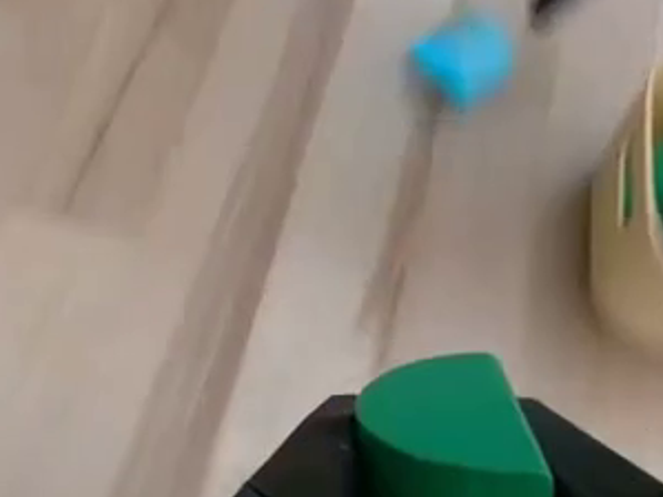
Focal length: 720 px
Suppose both were swapped for identical balls at the same spots. Which ball would appear larger, the green block located at [457, 482] or the blue block located at [462, 56]?

The green block

If a torch held at the camera lights two identical objects, which ends up lit more weakly, the green block located at [457, 482] or the blue block located at [462, 56]?

The blue block

